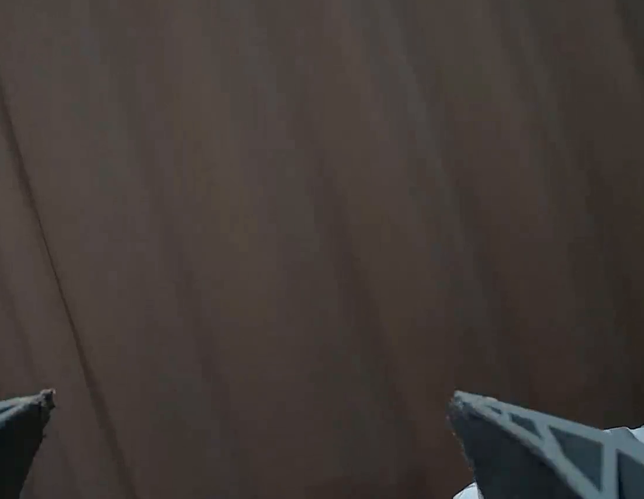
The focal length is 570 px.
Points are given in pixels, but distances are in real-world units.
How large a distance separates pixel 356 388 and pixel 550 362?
0.334 metres

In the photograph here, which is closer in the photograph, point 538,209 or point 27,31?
point 27,31

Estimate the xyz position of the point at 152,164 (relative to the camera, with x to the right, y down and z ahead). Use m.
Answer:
(-0.259, -0.133, 0.859)

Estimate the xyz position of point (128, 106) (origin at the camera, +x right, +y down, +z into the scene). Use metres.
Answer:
(-0.296, -0.225, 0.851)

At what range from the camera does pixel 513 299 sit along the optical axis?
0.951 m

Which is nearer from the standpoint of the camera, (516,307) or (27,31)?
(27,31)

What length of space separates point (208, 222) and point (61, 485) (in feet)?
1.577

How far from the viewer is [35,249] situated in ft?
2.725

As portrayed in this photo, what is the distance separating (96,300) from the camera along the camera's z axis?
85.0cm

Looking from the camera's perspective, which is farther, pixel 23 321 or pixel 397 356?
pixel 397 356

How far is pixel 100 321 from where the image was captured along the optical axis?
852 mm

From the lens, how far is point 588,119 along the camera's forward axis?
3.149ft

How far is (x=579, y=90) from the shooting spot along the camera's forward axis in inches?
37.63

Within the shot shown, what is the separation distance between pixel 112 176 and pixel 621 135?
0.847 meters

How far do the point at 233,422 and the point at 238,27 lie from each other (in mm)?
625

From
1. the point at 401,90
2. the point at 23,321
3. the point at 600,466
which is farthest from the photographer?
the point at 401,90

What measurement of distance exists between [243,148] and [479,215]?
39.3 centimetres

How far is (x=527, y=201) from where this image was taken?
94.7cm

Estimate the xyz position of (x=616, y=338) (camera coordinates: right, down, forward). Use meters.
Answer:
(0.509, 0.151, 0.984)

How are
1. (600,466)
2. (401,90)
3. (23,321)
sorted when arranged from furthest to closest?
(401,90)
(23,321)
(600,466)

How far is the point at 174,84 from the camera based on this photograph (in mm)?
860

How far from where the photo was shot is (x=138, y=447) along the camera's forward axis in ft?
2.834

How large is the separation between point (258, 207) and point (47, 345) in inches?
15.50
